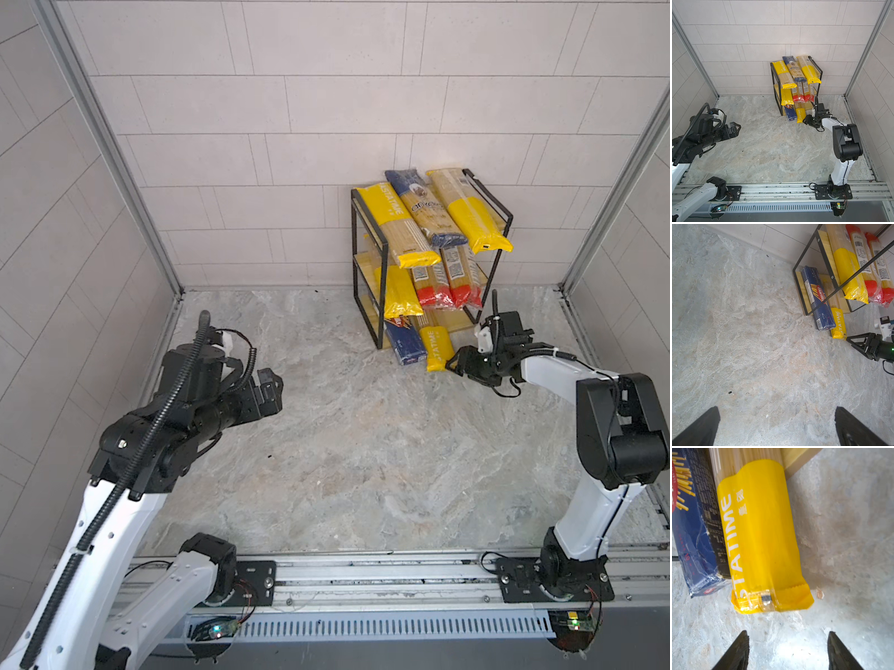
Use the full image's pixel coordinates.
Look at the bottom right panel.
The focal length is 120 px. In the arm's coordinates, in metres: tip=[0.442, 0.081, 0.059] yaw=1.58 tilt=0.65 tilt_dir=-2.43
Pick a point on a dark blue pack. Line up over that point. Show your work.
Dark blue pack: at (692, 525)
Spot straight below the gripper: (809, 616)
Gap right in the picture: about -0.117 m
Gap up in the picture: about 0.093 m
Picture right, in the arm's axes = (cos(yaw), sin(yaw)) = (cos(1.58), sin(1.58)) = (-0.009, 1.000)
Picture up, in the arm's axes = (-sin(yaw), cos(yaw)) = (-1.000, -0.009)
Move = gap right * picture right + gap up * picture up = -0.117 * (-0.009, 1.000) + 0.093 * (-1.000, -0.009) = (-0.092, -0.118) m
Target = tip + move = (0.442, 0.081) + (-0.092, -0.118) = (0.350, -0.037) m
Length of the move = sqrt((-0.092)^2 + (-0.118)^2) = 0.150 m
Already lined up (within 0.02 m)? 0.150 >= 0.02, so no
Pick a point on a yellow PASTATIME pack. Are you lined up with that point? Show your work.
Yellow PASTATIME pack: at (761, 534)
Spot straight below the gripper: (809, 616)
Gap right in the picture: about -0.029 m
Gap up in the picture: about 0.076 m
Picture right, in the arm's axes = (cos(yaw), sin(yaw)) = (cos(1.58), sin(1.58)) = (-0.009, 1.000)
Picture up, in the arm's axes = (-sin(yaw), cos(yaw)) = (-1.000, -0.009)
Move = gap right * picture right + gap up * picture up = -0.029 * (-0.009, 1.000) + 0.076 * (-1.000, -0.009) = (-0.076, -0.030) m
Target = tip + move = (0.442, 0.081) + (-0.076, -0.030) = (0.366, 0.051) m
Length of the move = sqrt((-0.076)^2 + (-0.030)^2) = 0.082 m
Lined up (within 0.02 m)? 0.082 >= 0.02, so no
